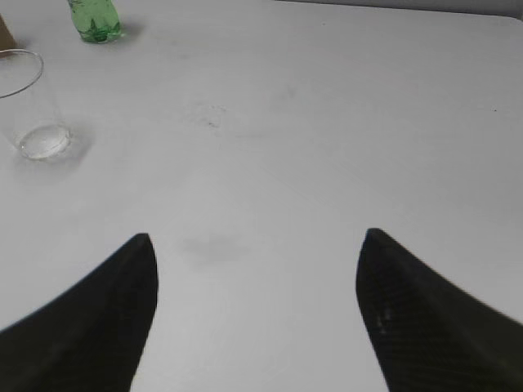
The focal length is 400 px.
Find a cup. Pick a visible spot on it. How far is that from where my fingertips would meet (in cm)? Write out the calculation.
Where the fingertips would meet: at (259, 265), depth ~ 12.1 cm
Cup: at (31, 124), depth ~ 39.7 cm
Ahead = object depth - fingertip depth = 39.7 - 12.1 = 27.6 cm
Right of the fingertips ~ -22.6 cm
Down from the fingertips ~ -8.1 cm
Distance = sqrt(ahead**2 + right**2 + down**2) = sqrt(27.6**2 + (-22.6)**2 + (-8.1)**2) = 36.6 cm
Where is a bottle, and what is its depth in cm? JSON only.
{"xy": [95, 16], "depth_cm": 54.6}
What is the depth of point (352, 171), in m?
0.414
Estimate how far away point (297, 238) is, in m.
0.364
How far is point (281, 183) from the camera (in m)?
0.405
